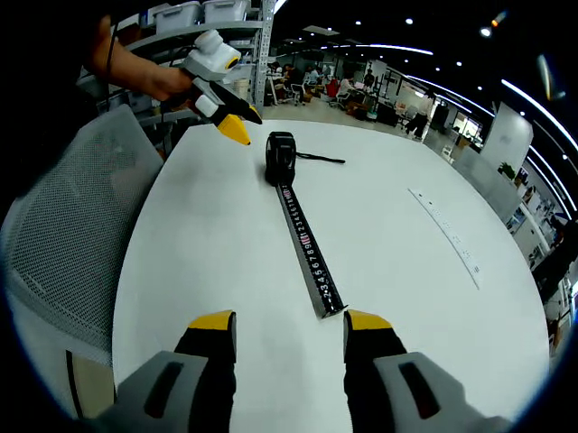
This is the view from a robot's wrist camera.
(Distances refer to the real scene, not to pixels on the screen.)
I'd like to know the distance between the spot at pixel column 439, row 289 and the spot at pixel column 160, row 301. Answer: 15.7in
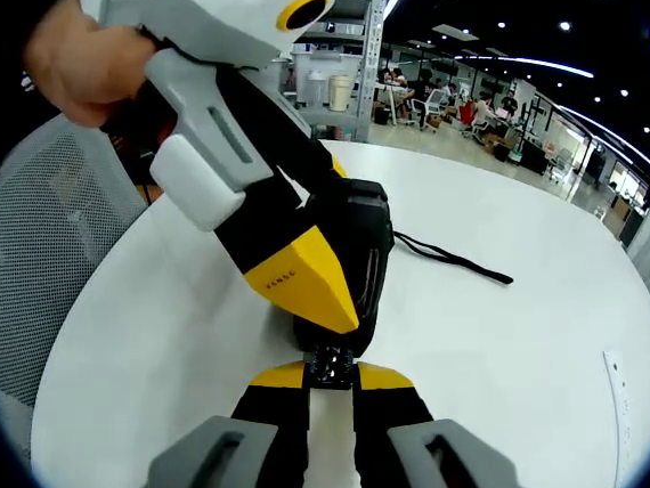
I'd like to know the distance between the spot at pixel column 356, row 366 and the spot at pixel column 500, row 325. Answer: 5.7in
